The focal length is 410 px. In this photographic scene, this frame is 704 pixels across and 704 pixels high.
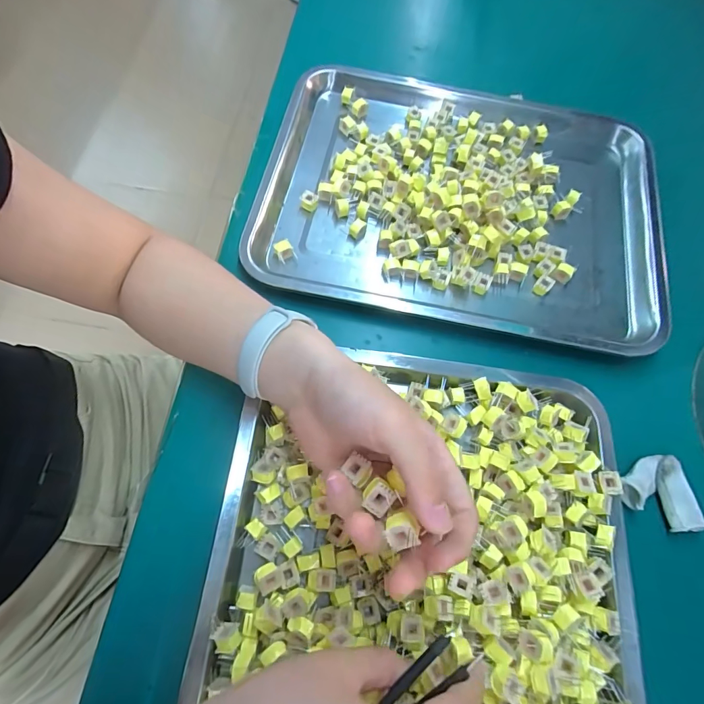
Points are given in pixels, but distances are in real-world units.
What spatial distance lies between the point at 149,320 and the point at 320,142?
0.278 meters

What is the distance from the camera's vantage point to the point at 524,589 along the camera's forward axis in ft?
0.859

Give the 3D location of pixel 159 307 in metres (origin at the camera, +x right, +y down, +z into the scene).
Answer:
(-0.143, -0.033, 0.300)

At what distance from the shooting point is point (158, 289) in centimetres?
29.5

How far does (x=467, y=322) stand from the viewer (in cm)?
35.8

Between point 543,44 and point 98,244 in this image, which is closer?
point 98,244

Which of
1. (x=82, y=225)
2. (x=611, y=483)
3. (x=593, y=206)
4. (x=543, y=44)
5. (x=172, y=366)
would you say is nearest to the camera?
(x=82, y=225)

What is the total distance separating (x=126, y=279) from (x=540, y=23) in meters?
0.851

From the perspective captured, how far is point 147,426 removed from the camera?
45.8cm

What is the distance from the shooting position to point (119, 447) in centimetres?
43.9

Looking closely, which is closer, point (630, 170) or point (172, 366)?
point (630, 170)

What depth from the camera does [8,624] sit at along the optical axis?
0.347 meters

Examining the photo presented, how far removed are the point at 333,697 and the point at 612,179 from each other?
0.532m

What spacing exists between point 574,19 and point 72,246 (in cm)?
87.5

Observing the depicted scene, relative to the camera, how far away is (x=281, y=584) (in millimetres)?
277

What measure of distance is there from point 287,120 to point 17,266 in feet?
0.969

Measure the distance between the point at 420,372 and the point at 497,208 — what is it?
175mm

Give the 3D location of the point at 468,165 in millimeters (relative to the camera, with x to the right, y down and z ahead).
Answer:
(118, -189, 417)

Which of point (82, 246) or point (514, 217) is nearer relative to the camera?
point (82, 246)

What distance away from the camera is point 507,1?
2.332 feet

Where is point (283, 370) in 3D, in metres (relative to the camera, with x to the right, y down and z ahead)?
(-0.043, 0.012, 0.252)

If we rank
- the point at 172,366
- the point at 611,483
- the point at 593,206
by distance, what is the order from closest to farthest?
1. the point at 611,483
2. the point at 593,206
3. the point at 172,366

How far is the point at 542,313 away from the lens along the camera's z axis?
0.384m
